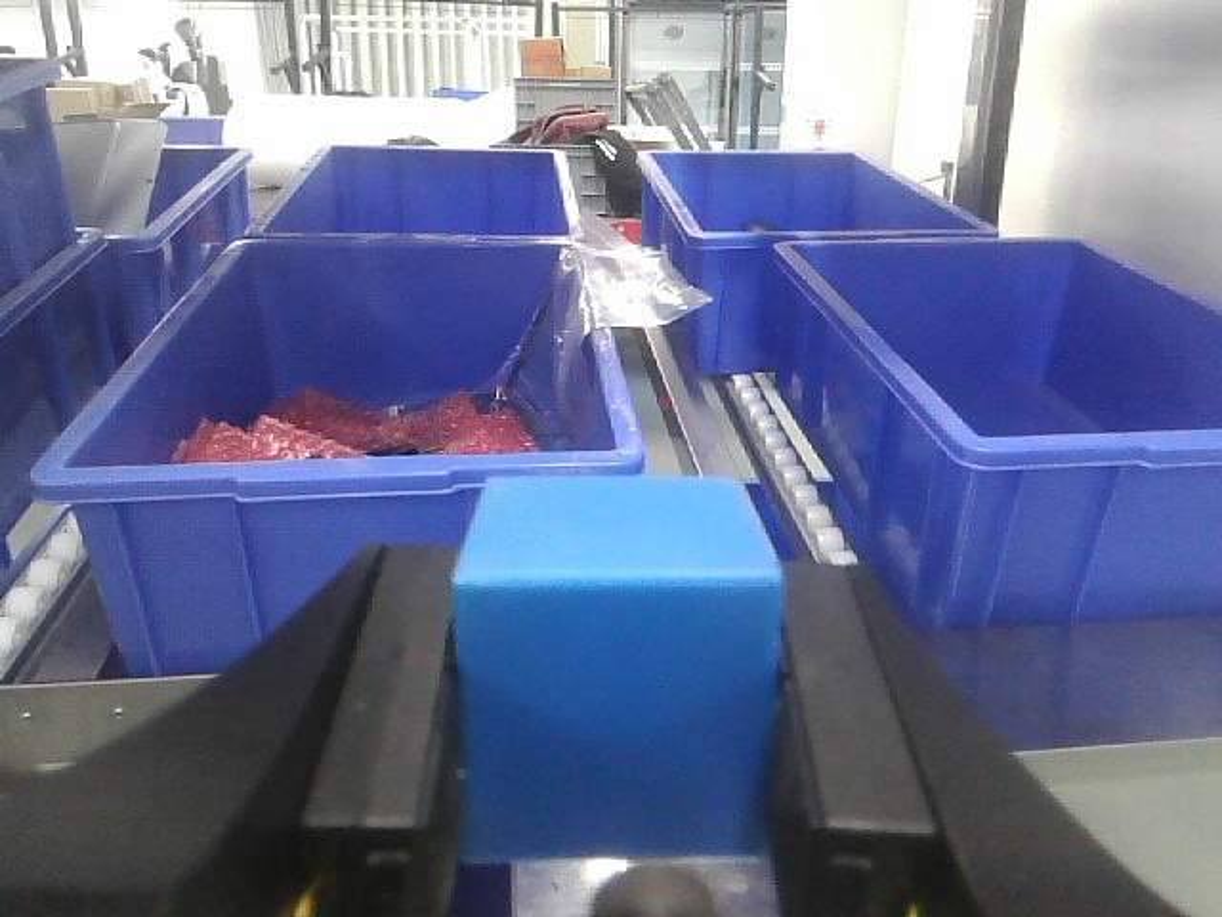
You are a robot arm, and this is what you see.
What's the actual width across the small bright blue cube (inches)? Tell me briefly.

The small bright blue cube: about 1.3 inches.

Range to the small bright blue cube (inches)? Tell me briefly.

Estimated at 3.8 inches.

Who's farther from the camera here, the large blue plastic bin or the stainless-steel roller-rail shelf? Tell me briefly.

I think the stainless-steel roller-rail shelf.

